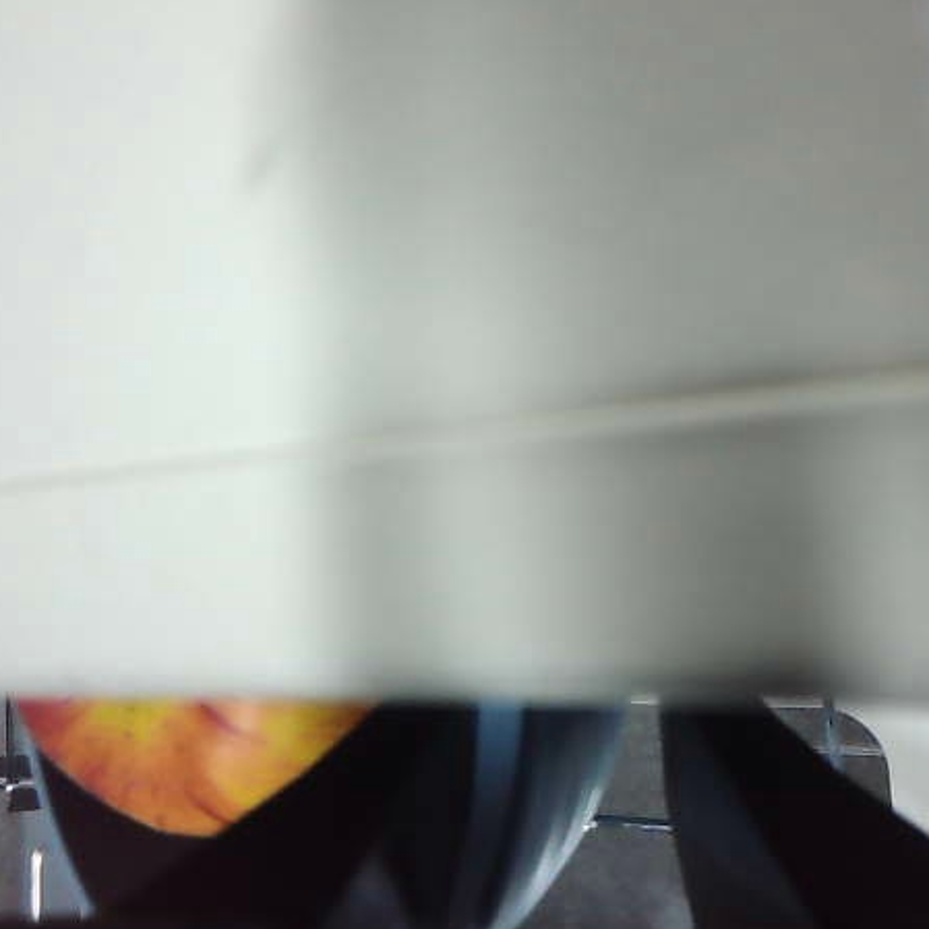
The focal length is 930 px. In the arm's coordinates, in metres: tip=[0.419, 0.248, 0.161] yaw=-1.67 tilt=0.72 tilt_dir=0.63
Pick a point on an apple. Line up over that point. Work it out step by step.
Apple: at (199, 756)
Spot straight below the gripper: (572, 663)
Offset right in the image ≈ -0.040 m
Offset up in the image ≈ -0.012 m
Image right, in the arm's axes = (cos(yaw), sin(yaw)) = (cos(-1.67), sin(-1.67)) = (-0.099, -0.995)
Image up, in the arm's axes = (-sin(yaw), cos(yaw)) = (0.995, -0.099)
Move = offset right × image right + offset up × image up = -0.040 × (-0.099, -0.995) + (-0.012) × (0.995, -0.099) = (-0.008, 0.041) m
Goal = tip + move = (0.419, 0.248) + (-0.008, 0.041) = (0.411, 0.289) m
Length of the move = √((-0.008)² + 0.041²) = 0.042 m
Already lined up (within 0.02 m)? 0.042 ≥ 0.02, so no
